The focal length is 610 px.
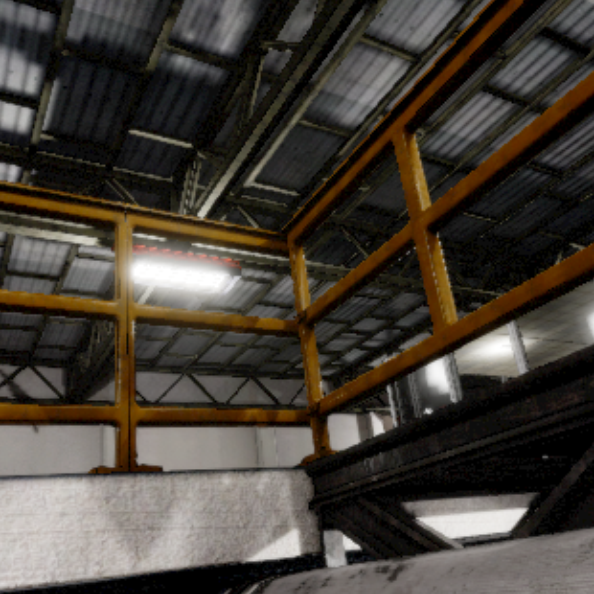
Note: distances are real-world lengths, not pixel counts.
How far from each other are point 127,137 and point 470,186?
664 centimetres

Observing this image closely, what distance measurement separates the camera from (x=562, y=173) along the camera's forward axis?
9875 mm

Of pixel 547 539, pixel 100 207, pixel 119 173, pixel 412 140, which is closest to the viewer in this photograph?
pixel 547 539

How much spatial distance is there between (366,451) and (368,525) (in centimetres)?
31

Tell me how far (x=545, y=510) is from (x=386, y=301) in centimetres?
1198

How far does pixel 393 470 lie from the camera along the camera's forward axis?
2380mm

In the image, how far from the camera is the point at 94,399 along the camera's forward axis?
14753 mm

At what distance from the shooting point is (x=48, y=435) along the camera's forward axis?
45.6 ft

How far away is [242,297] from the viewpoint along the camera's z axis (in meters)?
12.8

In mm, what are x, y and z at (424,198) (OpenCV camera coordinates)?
(529, -401, 2541)

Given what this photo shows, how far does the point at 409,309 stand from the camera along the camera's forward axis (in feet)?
47.0

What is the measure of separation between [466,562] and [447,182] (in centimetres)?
896

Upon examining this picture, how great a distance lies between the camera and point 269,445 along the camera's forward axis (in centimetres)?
1625

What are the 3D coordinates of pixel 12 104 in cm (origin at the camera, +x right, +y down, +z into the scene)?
(-330, -222, 734)

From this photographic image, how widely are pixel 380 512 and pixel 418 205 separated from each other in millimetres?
1248

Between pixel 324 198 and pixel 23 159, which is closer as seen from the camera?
pixel 324 198

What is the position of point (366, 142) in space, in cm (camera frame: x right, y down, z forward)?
(33, -70, 285)

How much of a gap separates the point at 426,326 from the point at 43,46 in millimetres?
10813

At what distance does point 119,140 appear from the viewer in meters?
7.99

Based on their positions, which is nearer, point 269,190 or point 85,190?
point 85,190

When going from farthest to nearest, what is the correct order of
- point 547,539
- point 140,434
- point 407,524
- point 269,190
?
1. point 140,434
2. point 269,190
3. point 407,524
4. point 547,539

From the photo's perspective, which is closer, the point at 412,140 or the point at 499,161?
the point at 499,161

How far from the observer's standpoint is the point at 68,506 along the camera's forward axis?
235 cm
